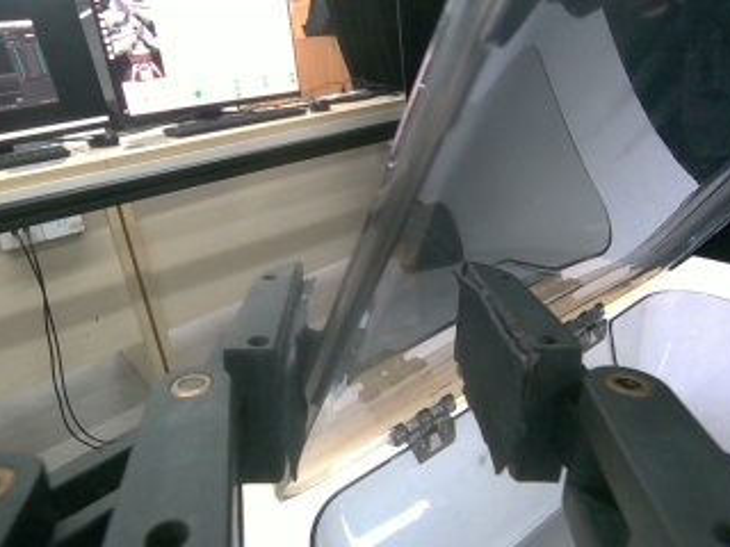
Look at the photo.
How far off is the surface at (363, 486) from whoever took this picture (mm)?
163 millimeters

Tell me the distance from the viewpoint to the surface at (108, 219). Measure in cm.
116.4 centimeters

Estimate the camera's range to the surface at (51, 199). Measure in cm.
77.1 centimeters

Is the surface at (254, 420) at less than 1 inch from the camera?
no

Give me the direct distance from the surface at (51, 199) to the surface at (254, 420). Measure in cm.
86.6 centimeters

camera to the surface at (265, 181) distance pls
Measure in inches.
56.1 inches

